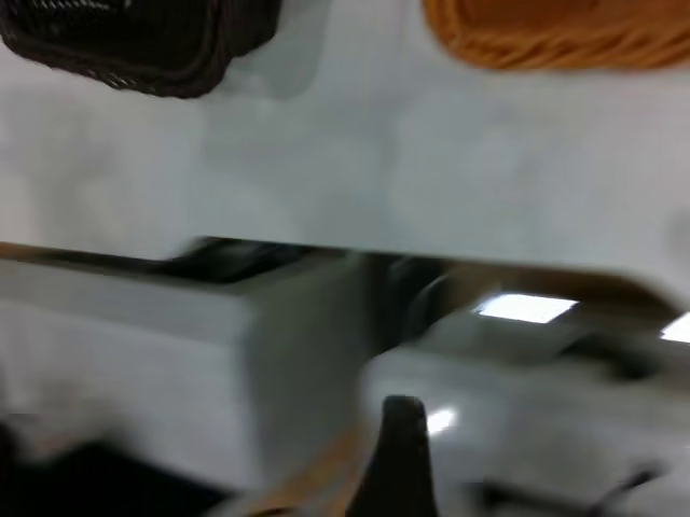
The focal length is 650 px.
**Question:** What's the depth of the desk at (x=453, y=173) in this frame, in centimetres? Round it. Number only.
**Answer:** 39

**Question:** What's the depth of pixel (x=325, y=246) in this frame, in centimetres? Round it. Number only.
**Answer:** 47

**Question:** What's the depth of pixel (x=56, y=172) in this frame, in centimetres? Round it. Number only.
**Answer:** 63

